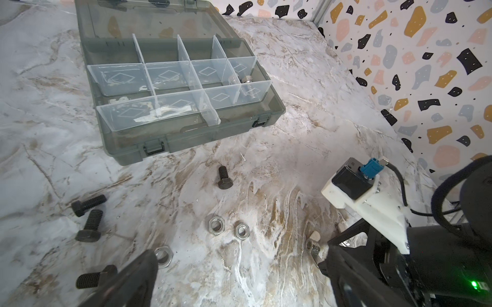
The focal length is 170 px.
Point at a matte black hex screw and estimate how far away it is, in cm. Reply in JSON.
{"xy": [226, 183], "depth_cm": 27.0}
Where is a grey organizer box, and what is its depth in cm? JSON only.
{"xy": [173, 101], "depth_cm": 27.4}
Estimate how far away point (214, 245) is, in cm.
24.9
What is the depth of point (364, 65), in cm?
59.3
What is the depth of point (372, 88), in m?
0.591
